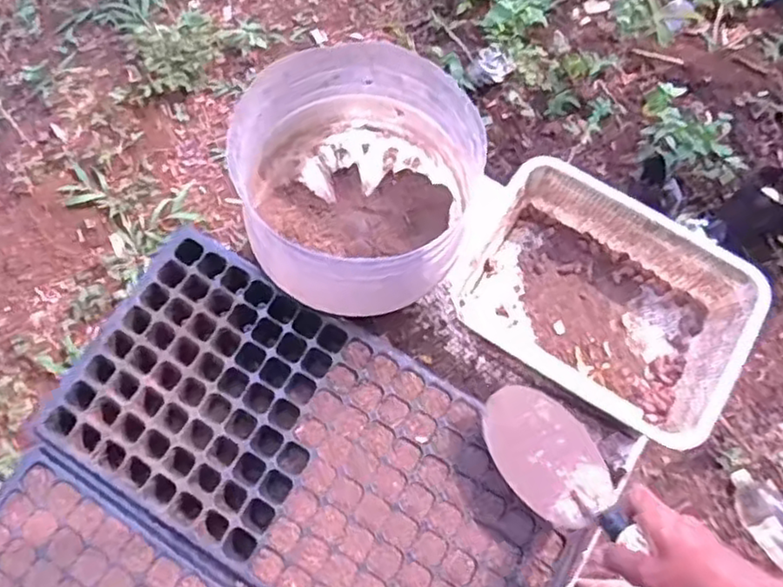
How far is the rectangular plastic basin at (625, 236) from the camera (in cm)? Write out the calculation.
Edges: (476, 226), (741, 372)
True size: about 33.4 cm
Size in the image = sqrt((741 - 476)^2 + (372 - 226)^2) = 303 px
Focal length: about 660 px
Distance from the camera = focal length * true size / size in the image = 660 * 33.4 / 303 = 72.8 cm
